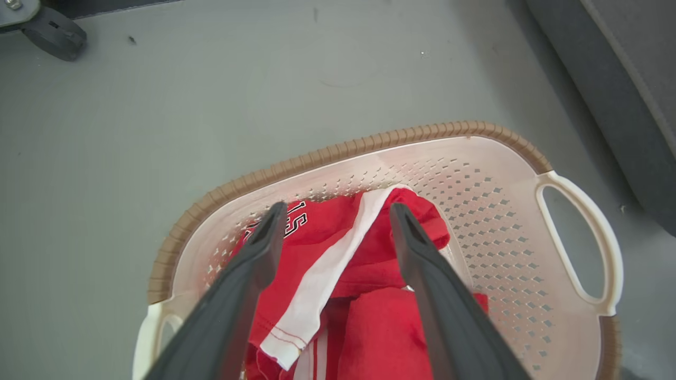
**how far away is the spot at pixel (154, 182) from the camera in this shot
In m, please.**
0.309

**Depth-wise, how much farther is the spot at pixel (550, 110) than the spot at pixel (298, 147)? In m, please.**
0.077

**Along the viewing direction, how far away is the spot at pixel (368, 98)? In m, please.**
0.375

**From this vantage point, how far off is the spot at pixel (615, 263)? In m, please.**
0.175

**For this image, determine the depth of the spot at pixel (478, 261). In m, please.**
0.298

